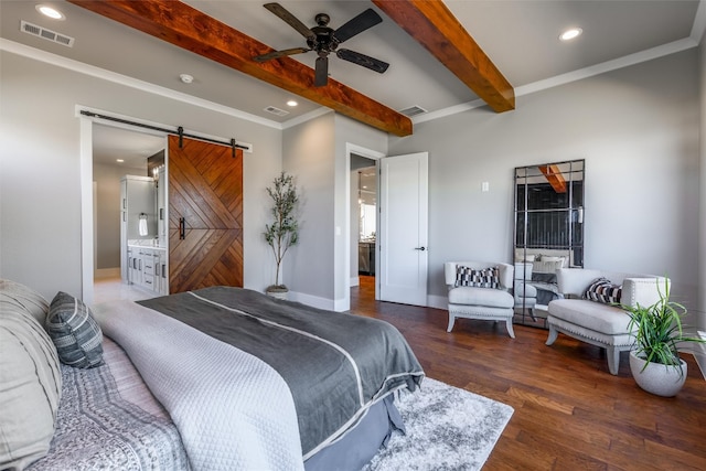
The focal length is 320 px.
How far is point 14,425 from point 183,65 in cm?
354

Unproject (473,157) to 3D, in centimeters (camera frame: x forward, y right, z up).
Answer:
(439, 165, 107)

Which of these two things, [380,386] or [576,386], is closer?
[380,386]

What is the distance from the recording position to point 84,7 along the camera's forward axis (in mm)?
2150

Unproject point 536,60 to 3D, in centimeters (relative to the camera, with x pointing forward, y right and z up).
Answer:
(331, 190, 181)

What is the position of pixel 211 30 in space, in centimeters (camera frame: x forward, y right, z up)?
(267, -118, 170)

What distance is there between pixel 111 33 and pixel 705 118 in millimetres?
5172

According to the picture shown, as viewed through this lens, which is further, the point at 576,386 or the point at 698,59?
the point at 698,59

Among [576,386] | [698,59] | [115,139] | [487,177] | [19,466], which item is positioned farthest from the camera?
[115,139]

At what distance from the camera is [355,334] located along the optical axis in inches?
61.9

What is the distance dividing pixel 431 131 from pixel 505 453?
415 cm

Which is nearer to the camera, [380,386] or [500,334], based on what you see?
[380,386]

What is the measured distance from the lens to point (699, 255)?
2875 millimetres

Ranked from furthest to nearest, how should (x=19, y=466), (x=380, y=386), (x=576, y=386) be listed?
(x=576, y=386) > (x=380, y=386) > (x=19, y=466)

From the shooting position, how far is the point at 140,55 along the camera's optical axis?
10.3 ft

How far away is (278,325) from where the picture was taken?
168cm

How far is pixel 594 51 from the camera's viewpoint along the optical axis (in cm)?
316

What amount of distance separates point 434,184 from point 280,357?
3.98 m

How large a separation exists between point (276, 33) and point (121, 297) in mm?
4835

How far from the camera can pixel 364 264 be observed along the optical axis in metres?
8.52

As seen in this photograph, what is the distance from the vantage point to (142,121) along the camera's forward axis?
12.3ft

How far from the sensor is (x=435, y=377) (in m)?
2.48

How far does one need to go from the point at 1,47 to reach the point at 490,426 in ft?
16.4
